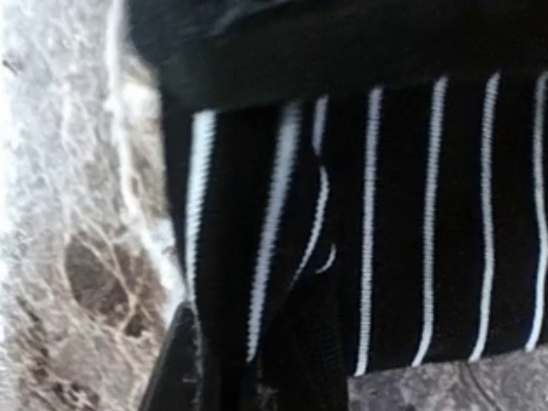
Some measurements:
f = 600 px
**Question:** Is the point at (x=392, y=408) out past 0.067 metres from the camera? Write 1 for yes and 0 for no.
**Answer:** 1

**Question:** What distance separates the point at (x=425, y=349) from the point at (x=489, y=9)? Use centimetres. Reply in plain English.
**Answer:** Taking depth into account, the point at (x=425, y=349) and the point at (x=489, y=9) are 7.7 centimetres apart.

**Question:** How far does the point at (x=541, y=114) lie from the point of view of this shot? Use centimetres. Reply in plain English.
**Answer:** The depth of the point at (x=541, y=114) is 9.8 centimetres.

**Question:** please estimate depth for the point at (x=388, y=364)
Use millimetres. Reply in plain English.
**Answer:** In camera coordinates, the point at (x=388, y=364) has a depth of 107 millimetres.

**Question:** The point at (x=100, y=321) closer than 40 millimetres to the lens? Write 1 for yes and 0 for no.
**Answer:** 0

